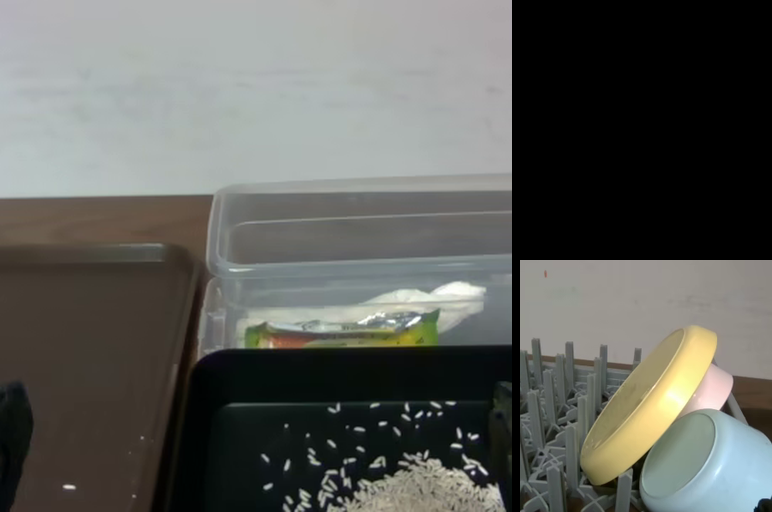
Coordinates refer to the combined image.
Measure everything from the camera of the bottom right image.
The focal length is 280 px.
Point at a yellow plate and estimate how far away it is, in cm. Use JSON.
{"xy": [648, 400], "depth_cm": 19.5}
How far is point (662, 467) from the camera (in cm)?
23.0
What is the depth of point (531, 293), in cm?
54.5
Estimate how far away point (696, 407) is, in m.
0.270
